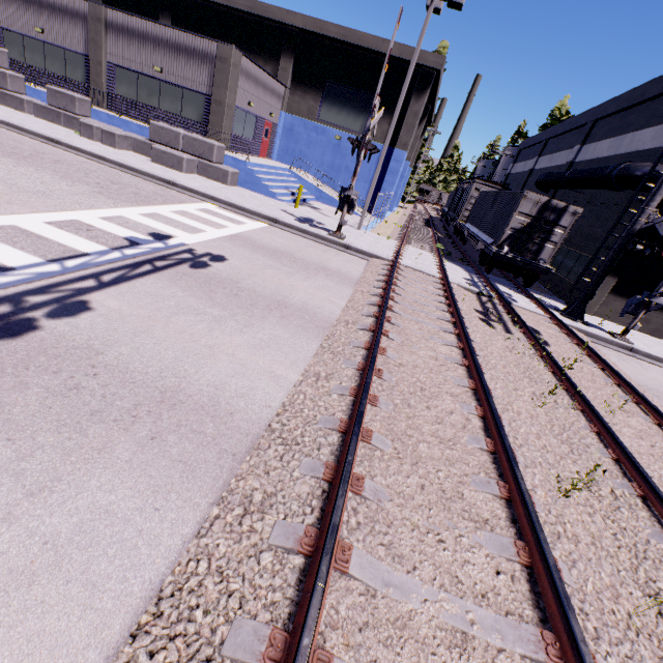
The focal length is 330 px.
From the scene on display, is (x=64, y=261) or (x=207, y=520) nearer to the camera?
(x=207, y=520)

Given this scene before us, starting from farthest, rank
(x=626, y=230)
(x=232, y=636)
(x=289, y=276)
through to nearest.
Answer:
(x=626, y=230)
(x=289, y=276)
(x=232, y=636)

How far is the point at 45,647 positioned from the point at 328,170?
2882 centimetres

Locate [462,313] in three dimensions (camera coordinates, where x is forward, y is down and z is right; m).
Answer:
(10.26, -0.56, 4.06)

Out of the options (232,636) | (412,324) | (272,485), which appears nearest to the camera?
(232,636)

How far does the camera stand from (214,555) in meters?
2.64

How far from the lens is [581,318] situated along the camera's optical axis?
14.0 meters

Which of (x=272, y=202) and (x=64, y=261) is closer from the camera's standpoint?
(x=64, y=261)

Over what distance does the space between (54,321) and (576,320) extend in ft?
55.1

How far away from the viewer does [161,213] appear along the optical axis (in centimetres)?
1071

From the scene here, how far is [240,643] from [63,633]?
1123 millimetres

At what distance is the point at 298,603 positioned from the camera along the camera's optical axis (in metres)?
2.44

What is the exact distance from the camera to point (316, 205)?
73.3 ft

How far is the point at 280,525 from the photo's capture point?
9.59 ft

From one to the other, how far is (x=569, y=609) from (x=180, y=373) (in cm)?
473

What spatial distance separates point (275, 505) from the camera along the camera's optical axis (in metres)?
3.12

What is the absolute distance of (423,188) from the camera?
7462 cm

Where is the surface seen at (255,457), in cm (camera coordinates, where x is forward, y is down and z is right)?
(359, 136, -82)

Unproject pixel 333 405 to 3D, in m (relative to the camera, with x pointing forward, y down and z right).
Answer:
(4.62, 1.03, 0.02)

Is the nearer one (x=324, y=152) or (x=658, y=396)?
(x=658, y=396)

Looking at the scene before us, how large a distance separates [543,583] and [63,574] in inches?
157

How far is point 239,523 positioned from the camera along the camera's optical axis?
2920 millimetres

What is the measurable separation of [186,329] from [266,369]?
5.01ft
